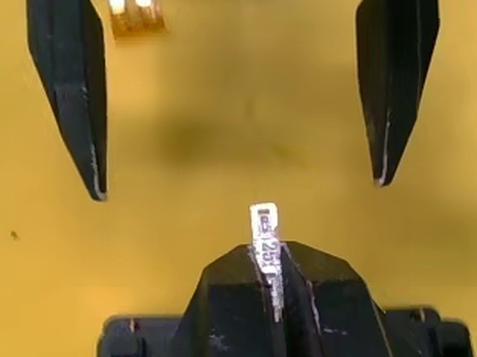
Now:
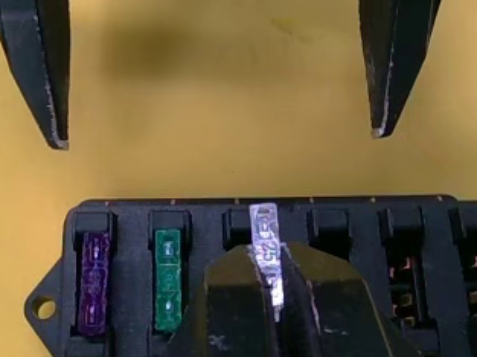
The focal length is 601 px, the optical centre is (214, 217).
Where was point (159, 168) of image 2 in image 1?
[175, 285]
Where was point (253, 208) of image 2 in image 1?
on the gripper
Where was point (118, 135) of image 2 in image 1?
[138, 254]
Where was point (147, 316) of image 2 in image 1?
out of view
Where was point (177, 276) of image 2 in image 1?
out of view
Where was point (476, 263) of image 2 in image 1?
out of view
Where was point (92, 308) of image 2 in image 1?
out of view
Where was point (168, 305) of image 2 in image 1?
out of view
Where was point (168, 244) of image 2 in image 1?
out of view
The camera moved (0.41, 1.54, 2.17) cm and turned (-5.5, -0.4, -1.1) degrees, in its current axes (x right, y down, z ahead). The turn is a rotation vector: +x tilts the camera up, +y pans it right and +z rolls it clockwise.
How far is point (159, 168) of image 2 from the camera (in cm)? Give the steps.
Same point in image 1: (175, 285)
Lens distortion: small
Corrected for the turn = (175, 285) rotated by (5.5, 0.4, 1.1) degrees = (179, 226)
Parallax in y = 226 − 168 = 58 px
Pixels from centre = 226 − 217 = 9 px
Depth = (focal length × move down − pixels from centre × move ahead) / parallax = (601 × 1.54 − 9 × 2.17) / 58 = (925.54 − 19.53) / 58 = 906.01 / 58 = 15.6 cm
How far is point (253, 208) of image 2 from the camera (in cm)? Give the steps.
Same point in image 1: it moves with the camera, so can't triangulate
Estimated depth ≈ 10.7 cm
